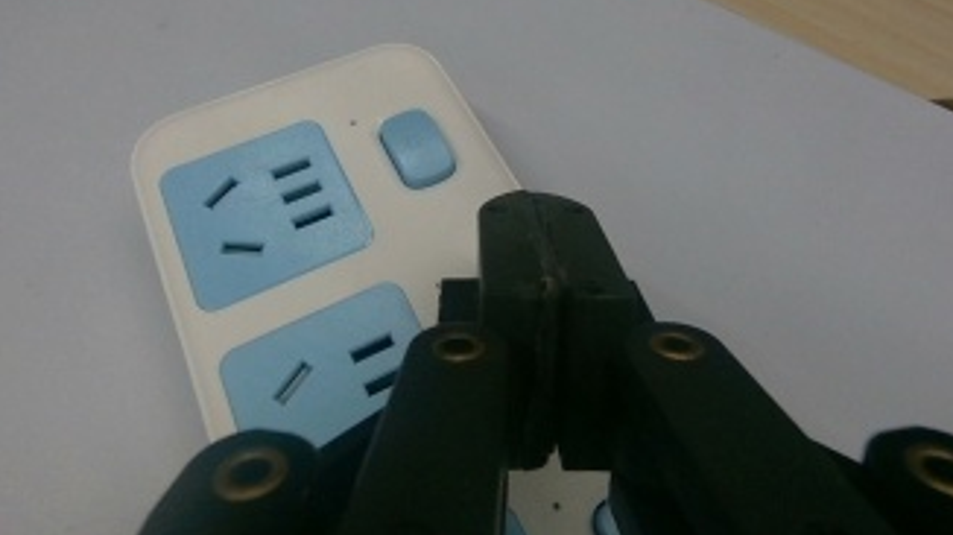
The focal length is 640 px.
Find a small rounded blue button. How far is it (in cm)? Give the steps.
Location: (416, 147)
Endpoints: (391, 162), (446, 134)
Apparent size = sqrt((446 - 391)^2 + (162 - 134)^2) = 62 px
Real size ≈ 1.3 cm
Depth = focal length * real size / apparent size = 640 * 1.3 / 62 = 13.4 cm
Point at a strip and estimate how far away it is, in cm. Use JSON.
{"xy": [296, 255], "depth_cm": 11.9}
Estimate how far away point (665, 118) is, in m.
0.179
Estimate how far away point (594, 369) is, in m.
0.077
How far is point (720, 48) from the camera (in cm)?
19.4
